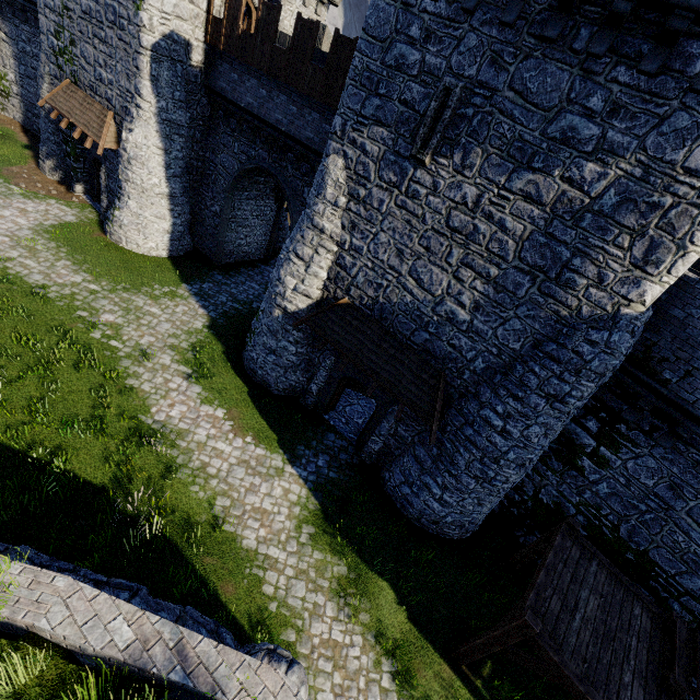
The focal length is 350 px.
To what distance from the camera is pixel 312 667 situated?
833 cm

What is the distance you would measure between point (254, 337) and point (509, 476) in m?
10.7

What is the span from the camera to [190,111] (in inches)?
669

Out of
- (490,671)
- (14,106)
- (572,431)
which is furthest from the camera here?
(14,106)

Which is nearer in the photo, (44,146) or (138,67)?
(138,67)

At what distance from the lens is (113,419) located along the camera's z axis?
37.3 ft

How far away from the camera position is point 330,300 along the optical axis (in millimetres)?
12773

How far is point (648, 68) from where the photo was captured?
6.57m

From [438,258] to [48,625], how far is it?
10.3m

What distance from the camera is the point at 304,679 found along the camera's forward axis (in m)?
5.32

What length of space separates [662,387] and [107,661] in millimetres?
12368

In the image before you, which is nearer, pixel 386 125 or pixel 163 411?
pixel 386 125

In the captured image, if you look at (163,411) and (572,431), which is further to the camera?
(163,411)

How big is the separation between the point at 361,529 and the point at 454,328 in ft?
22.8

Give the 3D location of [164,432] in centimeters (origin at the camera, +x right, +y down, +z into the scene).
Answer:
(-619, 276, 1170)

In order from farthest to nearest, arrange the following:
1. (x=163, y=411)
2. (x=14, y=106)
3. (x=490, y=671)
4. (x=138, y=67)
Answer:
(x=14, y=106) → (x=138, y=67) → (x=163, y=411) → (x=490, y=671)

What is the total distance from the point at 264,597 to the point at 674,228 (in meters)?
12.7

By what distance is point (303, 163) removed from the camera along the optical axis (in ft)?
50.9

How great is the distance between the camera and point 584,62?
23.5 ft

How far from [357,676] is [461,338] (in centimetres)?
909

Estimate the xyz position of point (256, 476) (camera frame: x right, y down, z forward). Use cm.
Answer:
(-312, 422, 1170)

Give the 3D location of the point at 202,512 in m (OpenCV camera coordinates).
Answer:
(-4.31, 4.76, 10.25)

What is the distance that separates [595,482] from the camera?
11031 millimetres
